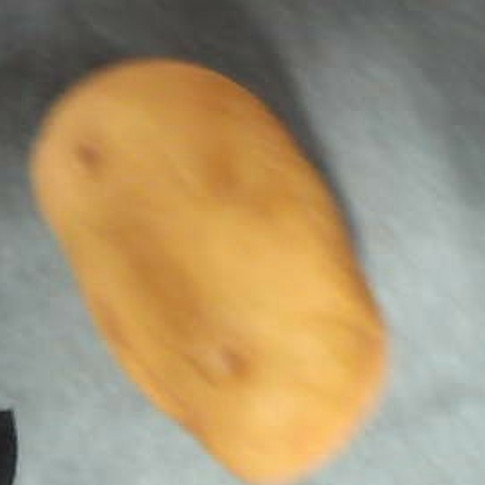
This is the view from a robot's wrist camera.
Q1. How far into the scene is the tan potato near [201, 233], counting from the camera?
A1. Around 0.153 m

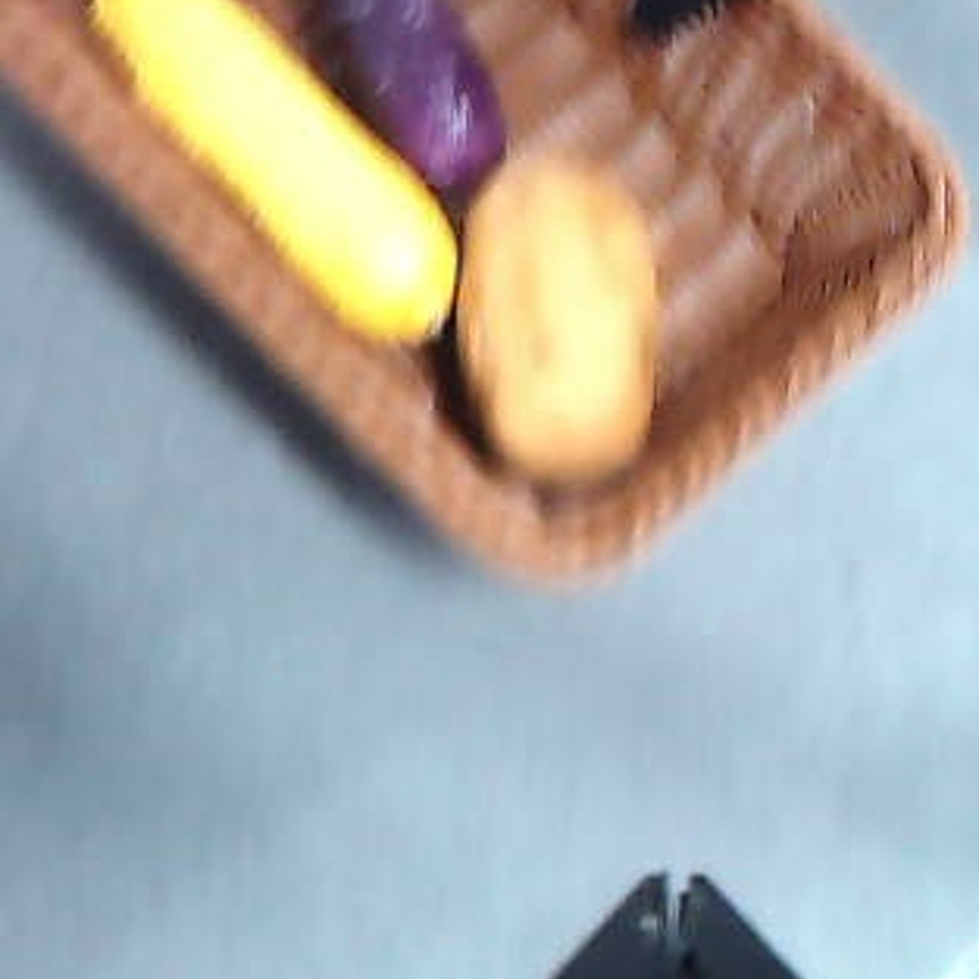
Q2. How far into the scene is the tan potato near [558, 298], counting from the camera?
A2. Around 0.422 m

